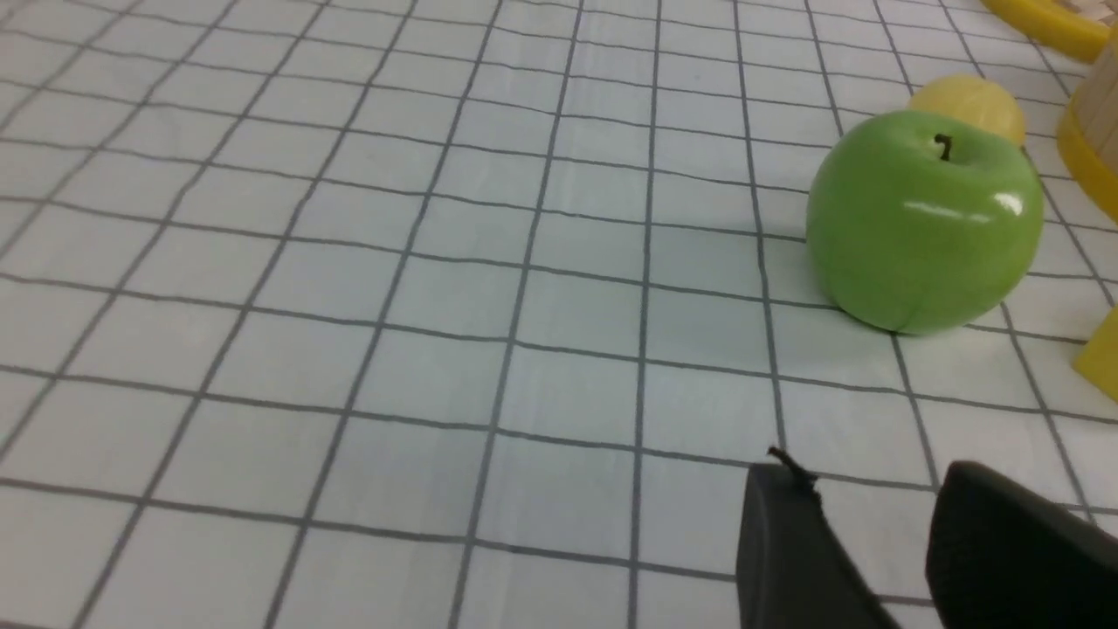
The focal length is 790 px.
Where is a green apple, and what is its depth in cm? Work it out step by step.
Position in the image: (926, 202)
Edge pixels: (892, 330), (952, 119)
Apparent size = √((952 − 892)² + (330 − 119)²) = 219 px
Physical size ≈ 7.6 cm
Distance = focal length × physical size / apparent size = 790 × 7.6 / 219 = 27.4 cm
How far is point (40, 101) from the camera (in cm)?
35.5
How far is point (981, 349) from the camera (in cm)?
29.8
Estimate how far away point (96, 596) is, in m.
0.21
